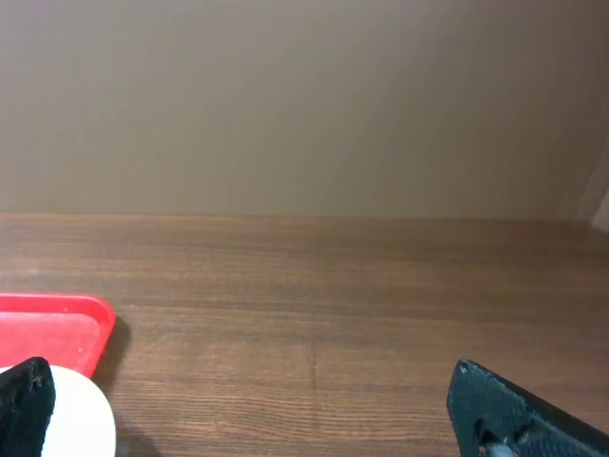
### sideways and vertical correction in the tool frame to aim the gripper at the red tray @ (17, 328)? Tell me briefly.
You'd move 219 millimetres to the left and 172 millimetres down.

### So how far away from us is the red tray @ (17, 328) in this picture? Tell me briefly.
Around 379 millimetres.

